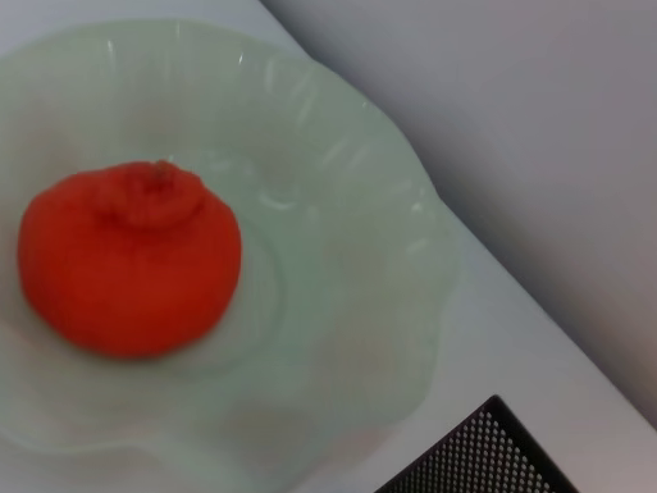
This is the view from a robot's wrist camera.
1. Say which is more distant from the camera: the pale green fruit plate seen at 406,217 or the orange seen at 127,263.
the pale green fruit plate
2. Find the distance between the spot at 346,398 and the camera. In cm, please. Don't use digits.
thirty-four centimetres
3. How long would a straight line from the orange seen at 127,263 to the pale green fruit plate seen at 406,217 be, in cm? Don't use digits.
fifteen centimetres
